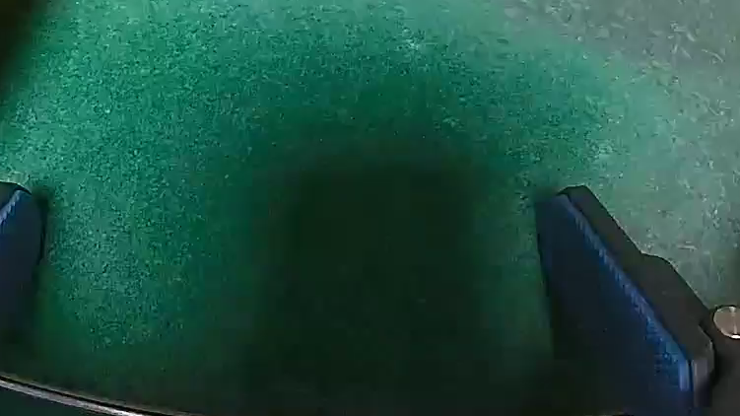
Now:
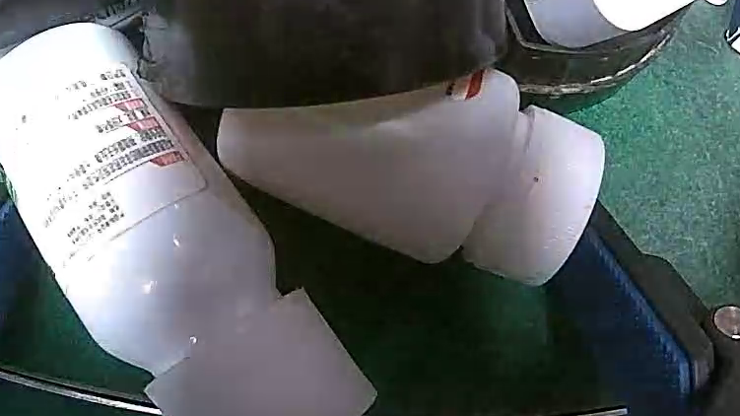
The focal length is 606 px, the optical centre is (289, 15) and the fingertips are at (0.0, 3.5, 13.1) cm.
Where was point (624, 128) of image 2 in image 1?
[627, 136]
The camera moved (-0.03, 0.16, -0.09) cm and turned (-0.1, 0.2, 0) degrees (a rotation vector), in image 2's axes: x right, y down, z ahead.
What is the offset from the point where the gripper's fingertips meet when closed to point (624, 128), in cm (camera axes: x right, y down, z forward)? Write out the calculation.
In image 1: (627, 136)
Lens distortion: too large to triangulate
Estimated depth ≈ 12.0 cm
Right of the camera ≈ 7.5 cm
Down from the camera ≈ 2.5 cm
Offset = (right, down, depth) - fingertips = (7.5, 2.5, 12.0) - (0.0, 3.5, 13.1) = (7.5, -1.0, -1.1) cm
Between the fingers? no
